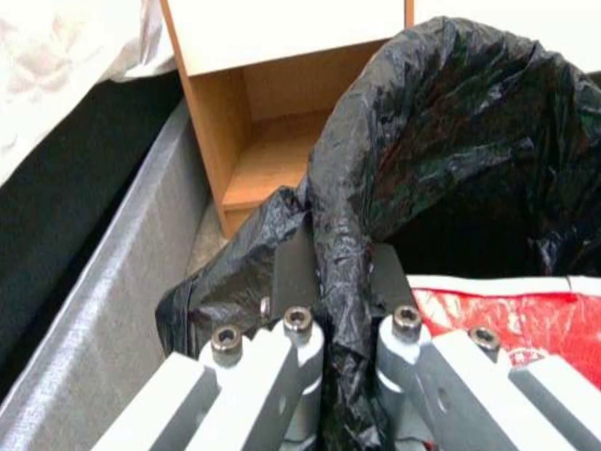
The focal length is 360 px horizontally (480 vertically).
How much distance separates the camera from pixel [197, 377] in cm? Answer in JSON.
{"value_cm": 7.6}

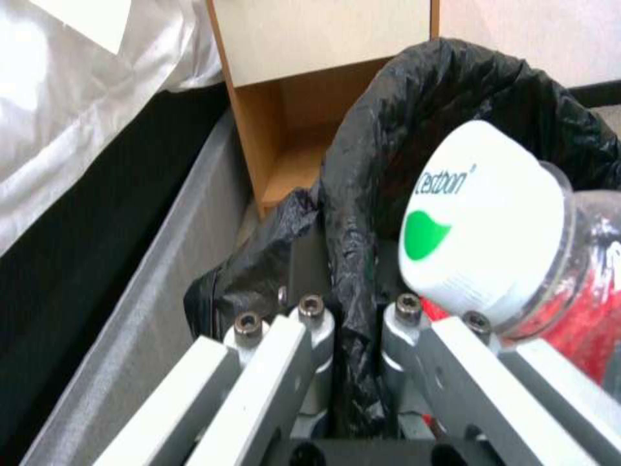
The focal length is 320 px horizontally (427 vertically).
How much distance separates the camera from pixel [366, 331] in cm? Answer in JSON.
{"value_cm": 9.1}

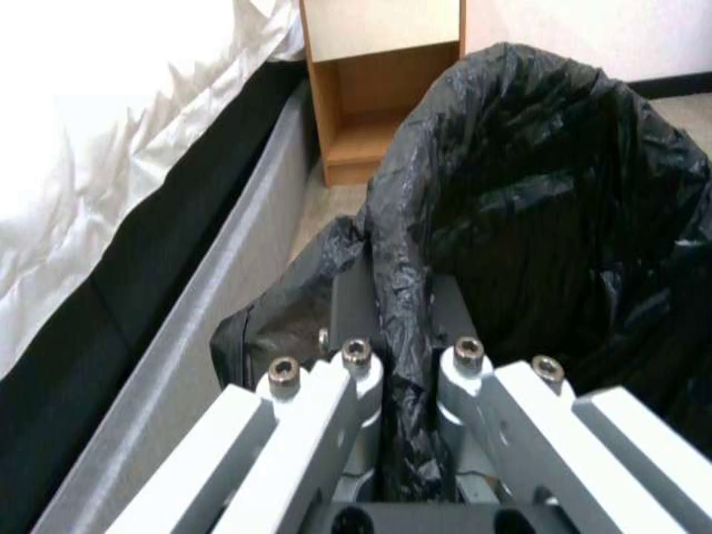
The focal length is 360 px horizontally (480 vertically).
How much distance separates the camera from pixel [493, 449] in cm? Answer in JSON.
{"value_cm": 8.4}

